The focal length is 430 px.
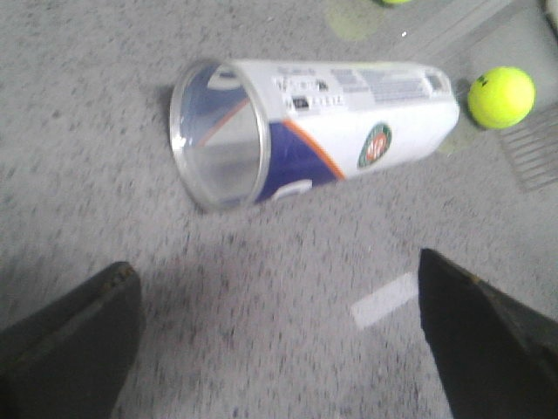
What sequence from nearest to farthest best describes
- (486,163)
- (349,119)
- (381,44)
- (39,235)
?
1. (39,235)
2. (349,119)
3. (381,44)
4. (486,163)

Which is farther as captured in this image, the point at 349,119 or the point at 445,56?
the point at 445,56

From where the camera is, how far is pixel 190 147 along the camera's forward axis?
0.24 metres

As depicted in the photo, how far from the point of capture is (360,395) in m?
0.25

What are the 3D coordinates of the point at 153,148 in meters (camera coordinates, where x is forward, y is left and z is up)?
(0.230, 0.068, 0.022)

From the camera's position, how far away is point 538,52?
76.0 centimetres

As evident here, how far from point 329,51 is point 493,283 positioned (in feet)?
0.82

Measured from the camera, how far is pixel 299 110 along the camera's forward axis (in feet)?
0.67

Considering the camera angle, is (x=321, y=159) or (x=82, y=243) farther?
(x=321, y=159)

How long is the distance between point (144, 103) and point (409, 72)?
0.557ft

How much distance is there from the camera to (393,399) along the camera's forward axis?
266 millimetres

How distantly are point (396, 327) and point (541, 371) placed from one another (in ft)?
0.77

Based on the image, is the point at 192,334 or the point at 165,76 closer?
the point at 192,334

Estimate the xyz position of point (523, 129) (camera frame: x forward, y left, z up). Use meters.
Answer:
(0.573, -0.324, 0.080)

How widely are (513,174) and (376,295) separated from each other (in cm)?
30.5

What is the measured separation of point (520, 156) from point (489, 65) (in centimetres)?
14.0

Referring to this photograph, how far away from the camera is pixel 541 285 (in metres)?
0.44

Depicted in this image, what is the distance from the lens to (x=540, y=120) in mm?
627

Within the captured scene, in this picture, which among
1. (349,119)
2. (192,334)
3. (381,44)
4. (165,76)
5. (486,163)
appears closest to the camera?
(192,334)

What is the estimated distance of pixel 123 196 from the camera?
210mm

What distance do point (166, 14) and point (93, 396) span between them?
24.5 centimetres

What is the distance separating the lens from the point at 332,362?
248 millimetres

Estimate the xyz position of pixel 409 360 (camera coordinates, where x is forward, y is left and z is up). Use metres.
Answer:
(0.286, -0.086, -0.113)
